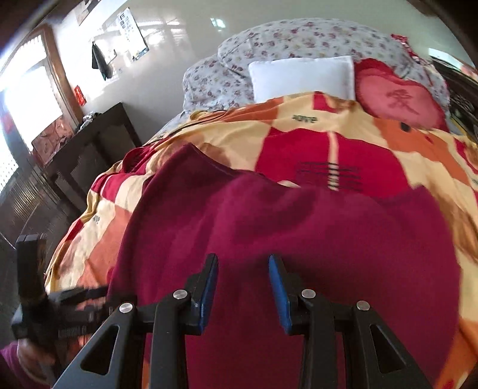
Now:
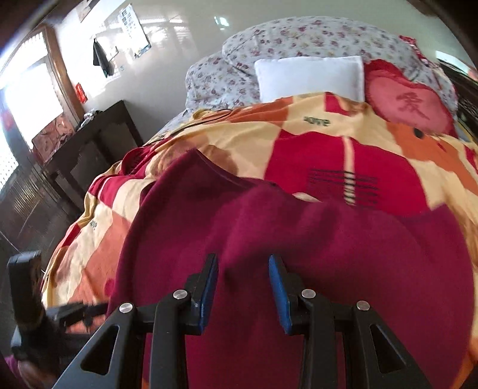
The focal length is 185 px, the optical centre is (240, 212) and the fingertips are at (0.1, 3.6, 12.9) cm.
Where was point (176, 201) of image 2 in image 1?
[173, 192]
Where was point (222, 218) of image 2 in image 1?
[217, 207]
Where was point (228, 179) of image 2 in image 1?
[222, 170]
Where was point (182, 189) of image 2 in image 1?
[179, 180]
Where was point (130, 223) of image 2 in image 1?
[130, 216]
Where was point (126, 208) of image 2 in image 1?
[128, 201]
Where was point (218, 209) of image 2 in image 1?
[213, 198]
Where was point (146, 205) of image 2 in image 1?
[146, 198]
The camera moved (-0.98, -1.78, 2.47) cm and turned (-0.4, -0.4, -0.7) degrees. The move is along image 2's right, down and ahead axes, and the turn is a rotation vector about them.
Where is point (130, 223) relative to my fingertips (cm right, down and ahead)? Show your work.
In image 1: (130, 216)
Lens distortion: too large to triangulate
Depth by eye ~ 25.6 cm
Right of the camera ~ -17.5 cm
Down from the camera ~ 1.8 cm
From the fingertips = (right, down, depth) - fingertips = (-17.5, 1.8, 25.6) - (0.1, 3.6, 12.9) = (-17.6, -1.8, 12.7) cm
Between the fingers? no
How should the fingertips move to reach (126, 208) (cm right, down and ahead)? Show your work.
In image 1: (128, 201)
Lens distortion: too large to triangulate
Depth by eye ~ 26.9 cm
Right of the camera ~ -19.3 cm
Down from the camera ~ -0.7 cm
From the fingertips = (right, down, depth) - fingertips = (-19.3, -0.7, 26.9) - (0.1, 3.6, 12.9) = (-19.4, -4.3, 14.0) cm
Between the fingers? no
